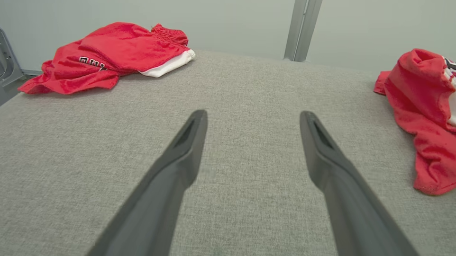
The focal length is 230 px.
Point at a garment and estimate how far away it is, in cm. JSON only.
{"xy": [123, 49], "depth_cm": 32.1}
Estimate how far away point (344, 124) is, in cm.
27.4
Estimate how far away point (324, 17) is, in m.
0.672
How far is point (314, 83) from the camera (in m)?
0.354
